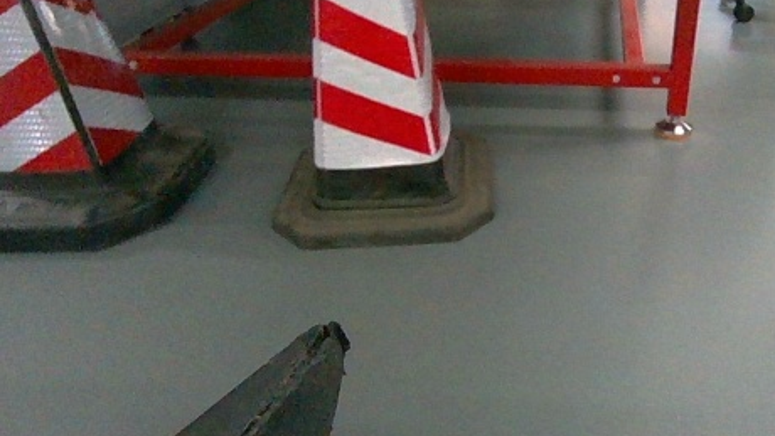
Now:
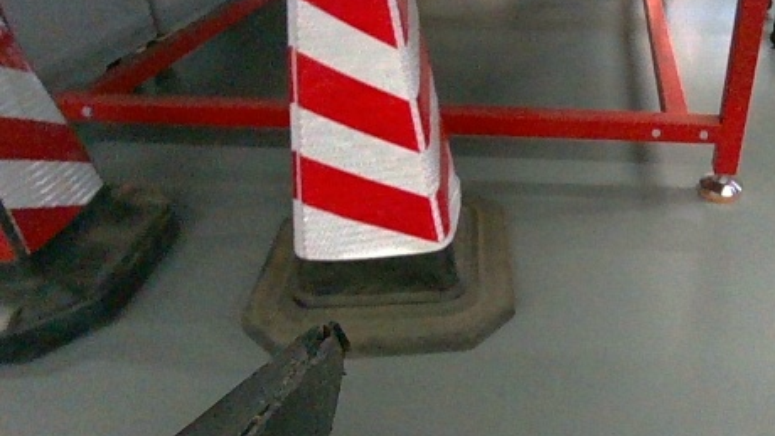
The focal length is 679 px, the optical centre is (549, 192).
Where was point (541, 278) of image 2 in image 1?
[518, 193]
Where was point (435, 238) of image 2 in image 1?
[428, 151]
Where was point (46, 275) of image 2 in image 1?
[113, 183]
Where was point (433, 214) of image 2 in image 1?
[427, 131]
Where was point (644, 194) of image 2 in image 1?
[608, 133]
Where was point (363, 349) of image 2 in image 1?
[369, 239]
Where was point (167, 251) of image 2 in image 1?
[206, 176]
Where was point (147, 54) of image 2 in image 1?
[180, 21]
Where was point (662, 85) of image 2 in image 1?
[626, 44]
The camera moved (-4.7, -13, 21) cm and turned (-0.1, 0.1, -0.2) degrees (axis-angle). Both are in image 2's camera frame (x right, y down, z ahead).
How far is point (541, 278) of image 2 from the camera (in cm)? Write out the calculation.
Same point in image 1: (518, 193)
Lens distortion: small
With the camera's turn undone = (518, 193) rotated by (0.1, -0.1, 0.2) degrees = (517, 192)
Shift in y = 192 − 278 = -86 px
Pixels from centre = 192 − 192 = 0 px
Depth = (focal length × move down − pixels from centre × move ahead) / shift = (679 × (-13) − 0 × 21) / (-86) = (-8827 − 0) / (-86) = -8827 / (-86) = 102.6 cm
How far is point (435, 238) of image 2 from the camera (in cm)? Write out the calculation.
Same point in image 1: (428, 151)
Lens distortion: small
With the camera's turn undone = (428, 151) rotated by (0.1, -0.1, 0.2) degrees = (427, 149)
Shift in y = 149 − 238 = -89 px
Pixels from centre = 149 − 192 = -43 px
Depth = (focal length × move down − pixels from centre × move ahead) / shift = (679 × (-13) − (-43) × 21) / (-89) = (-8827 − (-903)) / (-89) = -7924 / (-89) = 89.0 cm
